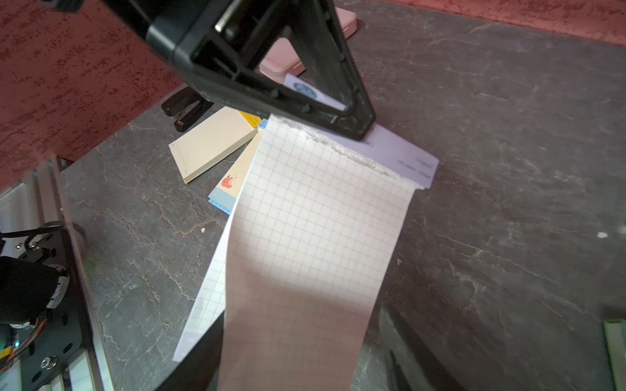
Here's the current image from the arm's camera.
Now find how far the spot at pixel (327, 101) is from the spot at pixel (158, 165). [millimeters] Tell me briefly.
Roughly 381 mm.
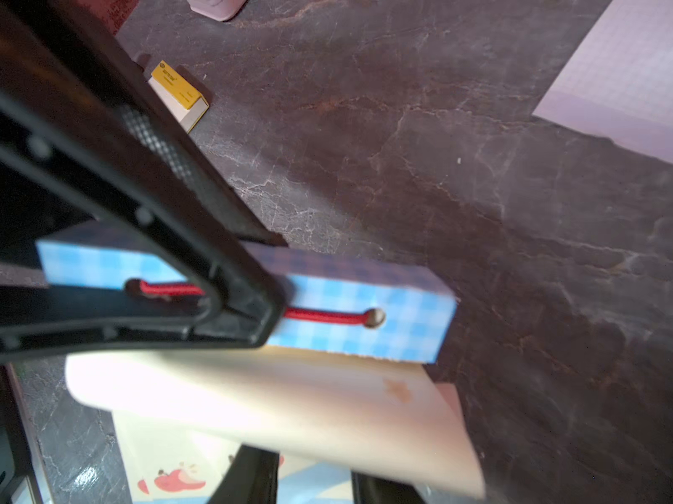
Now find how far the spot at pixel (365, 329) is from the spot at pixel (110, 487). [millimeters] Tell me briefly.
Roughly 251 mm.
